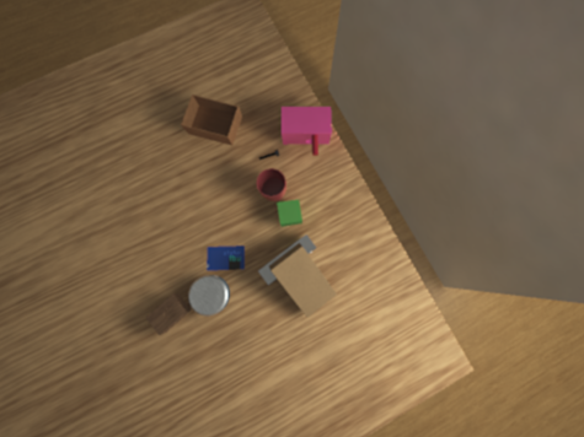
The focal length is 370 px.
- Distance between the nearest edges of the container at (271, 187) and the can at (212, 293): 203 millimetres
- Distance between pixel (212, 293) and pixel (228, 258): 87 millimetres
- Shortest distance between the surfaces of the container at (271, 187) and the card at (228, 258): 119 millimetres
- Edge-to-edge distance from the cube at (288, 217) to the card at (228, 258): 96 millimetres
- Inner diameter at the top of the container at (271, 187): 62 millimetres
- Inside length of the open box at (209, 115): 111 millimetres
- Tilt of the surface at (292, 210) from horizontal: 0 deg
